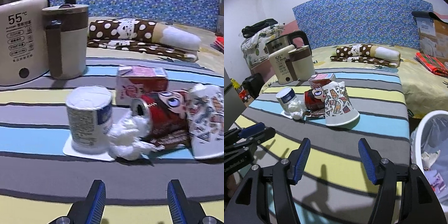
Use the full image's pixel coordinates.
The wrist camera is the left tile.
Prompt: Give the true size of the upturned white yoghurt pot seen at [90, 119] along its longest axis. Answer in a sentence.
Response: I'd guess 7 cm.

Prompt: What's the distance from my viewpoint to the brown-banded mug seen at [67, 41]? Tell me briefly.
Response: 27 cm or so.

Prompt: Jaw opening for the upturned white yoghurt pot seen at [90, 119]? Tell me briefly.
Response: Around 4 cm across.

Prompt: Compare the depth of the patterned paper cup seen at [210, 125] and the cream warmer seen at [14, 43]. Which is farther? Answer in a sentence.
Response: The cream warmer is deeper.

